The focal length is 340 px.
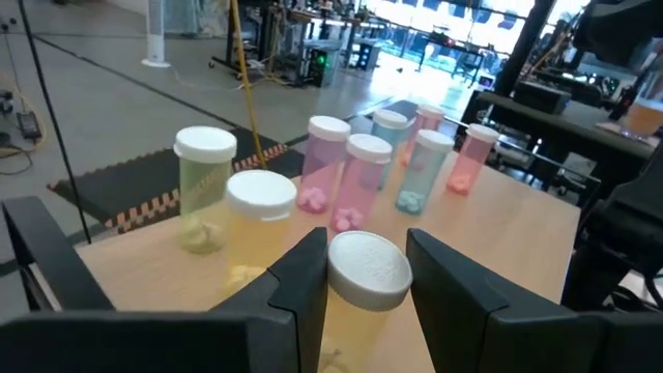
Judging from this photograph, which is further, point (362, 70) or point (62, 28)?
point (362, 70)

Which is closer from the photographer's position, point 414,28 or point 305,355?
point 305,355

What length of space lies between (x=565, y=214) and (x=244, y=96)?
11.533ft

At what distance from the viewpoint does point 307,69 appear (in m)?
4.436

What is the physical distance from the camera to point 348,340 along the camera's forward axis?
104 millimetres

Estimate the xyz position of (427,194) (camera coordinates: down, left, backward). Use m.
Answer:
(0.003, -0.071, -0.257)

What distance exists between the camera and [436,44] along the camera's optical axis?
489.8cm

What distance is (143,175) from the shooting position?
6.284 ft

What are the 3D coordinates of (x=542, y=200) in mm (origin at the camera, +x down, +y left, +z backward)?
(11, -214, -342)

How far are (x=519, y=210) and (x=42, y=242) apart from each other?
0.334 meters

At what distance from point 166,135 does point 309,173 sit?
8.192 ft

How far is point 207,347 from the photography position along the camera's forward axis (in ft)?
0.115

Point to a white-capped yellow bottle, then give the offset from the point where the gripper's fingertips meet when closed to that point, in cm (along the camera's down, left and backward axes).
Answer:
[365, 271], offset (0.5, 0.1, 1.3)

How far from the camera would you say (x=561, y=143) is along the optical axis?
829 millimetres

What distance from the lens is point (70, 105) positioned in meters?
2.468

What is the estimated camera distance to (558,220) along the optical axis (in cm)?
30.9

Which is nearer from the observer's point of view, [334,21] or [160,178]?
[160,178]

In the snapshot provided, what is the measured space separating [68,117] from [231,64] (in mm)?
2118
